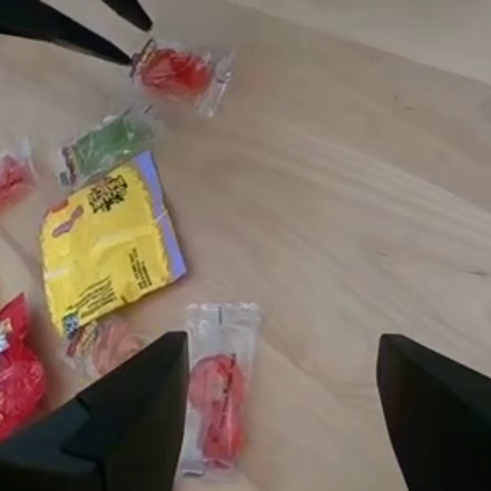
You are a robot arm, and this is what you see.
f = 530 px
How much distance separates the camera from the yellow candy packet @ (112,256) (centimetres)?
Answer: About 26.7 centimeters.
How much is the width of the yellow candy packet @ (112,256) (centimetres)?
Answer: About 7.6 centimeters.
